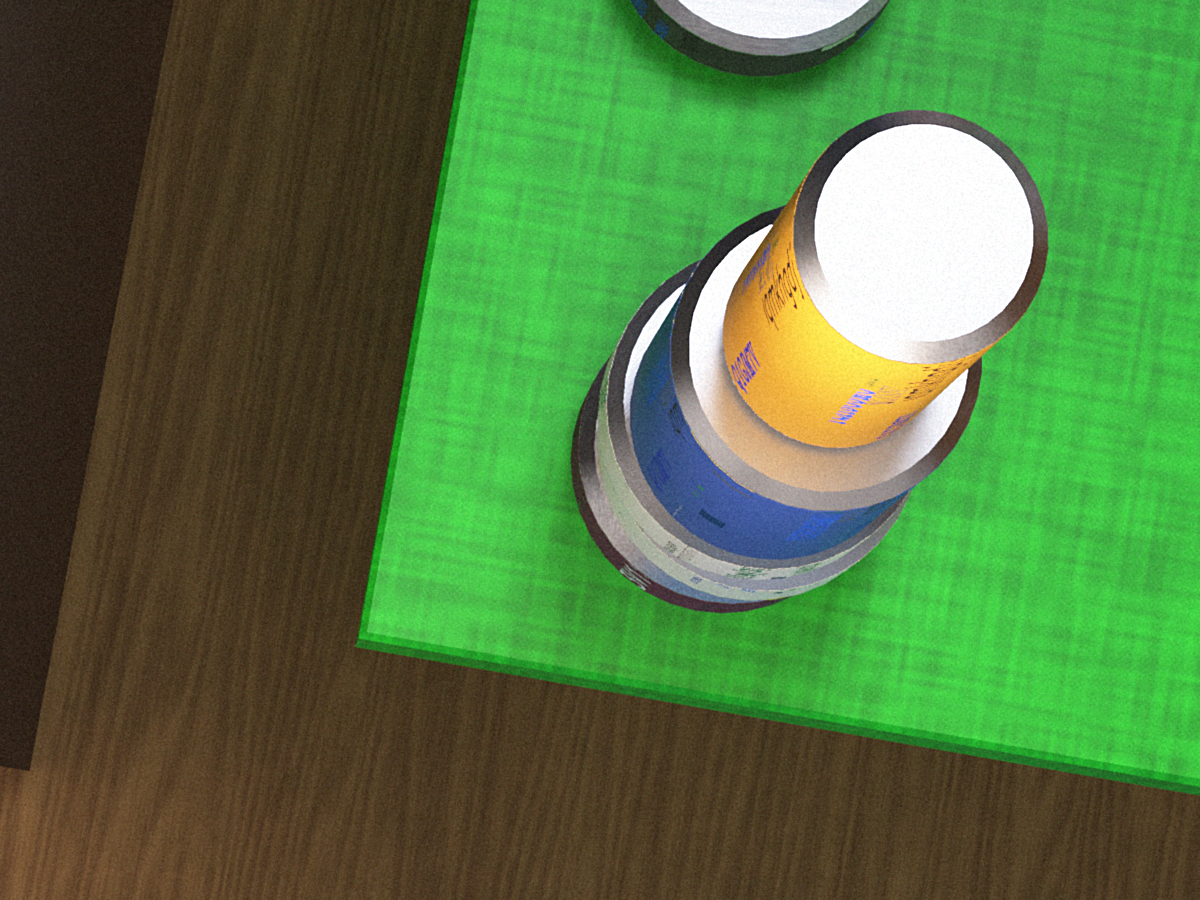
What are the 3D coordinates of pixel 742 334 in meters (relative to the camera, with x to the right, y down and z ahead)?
(0.032, -0.026, 0.992)

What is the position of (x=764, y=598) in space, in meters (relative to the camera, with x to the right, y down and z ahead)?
(0.045, 0.040, 1.196)

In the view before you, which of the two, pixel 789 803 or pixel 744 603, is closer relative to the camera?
pixel 744 603

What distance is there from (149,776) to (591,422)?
2.597 feet

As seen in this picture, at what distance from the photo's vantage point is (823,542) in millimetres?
1102

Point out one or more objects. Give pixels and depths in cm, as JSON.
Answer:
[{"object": "can", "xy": [885, 278], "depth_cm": 89.9}]

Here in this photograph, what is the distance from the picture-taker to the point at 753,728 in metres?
1.987

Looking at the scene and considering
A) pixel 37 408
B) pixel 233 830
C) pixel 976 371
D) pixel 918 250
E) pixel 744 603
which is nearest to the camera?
pixel 918 250

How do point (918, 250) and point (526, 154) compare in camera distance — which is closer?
point (918, 250)

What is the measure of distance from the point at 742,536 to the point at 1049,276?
7.89 inches

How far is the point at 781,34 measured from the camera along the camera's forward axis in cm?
122.8

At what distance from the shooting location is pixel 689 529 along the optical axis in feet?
3.699

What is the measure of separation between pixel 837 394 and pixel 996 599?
0.303 metres

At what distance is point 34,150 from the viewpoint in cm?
134.2

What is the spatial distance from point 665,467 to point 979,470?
18.3cm

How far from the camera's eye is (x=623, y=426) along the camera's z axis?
113.8 cm

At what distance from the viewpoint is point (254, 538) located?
1.979 meters

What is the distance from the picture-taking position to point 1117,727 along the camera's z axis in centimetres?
124.5
